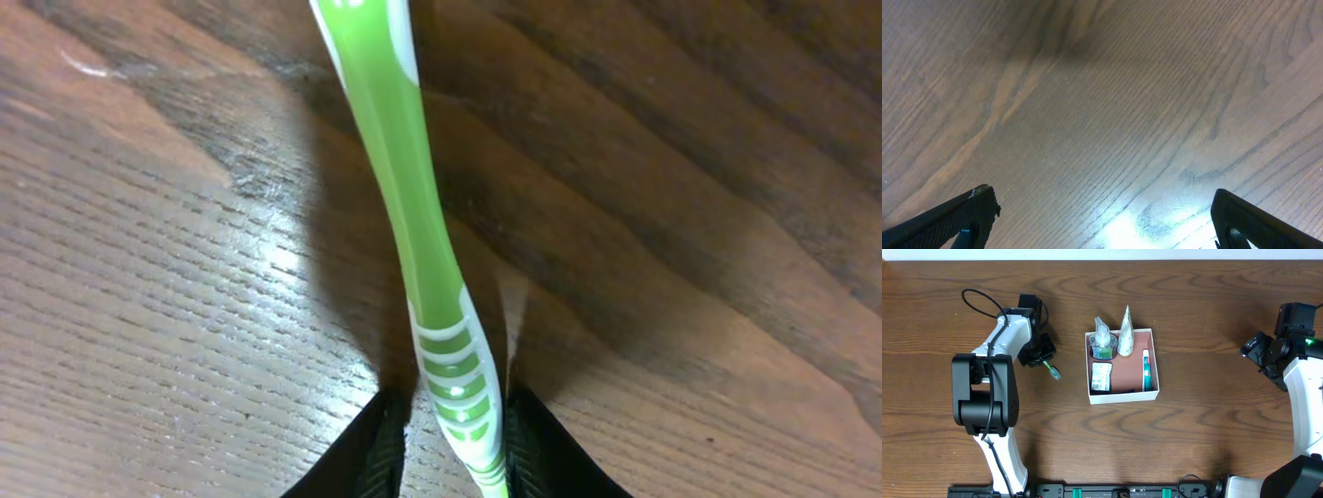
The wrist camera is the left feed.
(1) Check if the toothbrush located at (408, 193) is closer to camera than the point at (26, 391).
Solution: Yes.
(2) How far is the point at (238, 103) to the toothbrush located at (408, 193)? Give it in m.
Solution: 0.030 metres.
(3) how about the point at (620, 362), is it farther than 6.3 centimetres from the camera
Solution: Yes.
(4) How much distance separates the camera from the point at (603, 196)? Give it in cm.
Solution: 7.6 centimetres.
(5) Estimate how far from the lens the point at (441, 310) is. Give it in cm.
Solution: 8.0 centimetres.
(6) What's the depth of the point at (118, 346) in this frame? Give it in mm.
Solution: 89 millimetres.
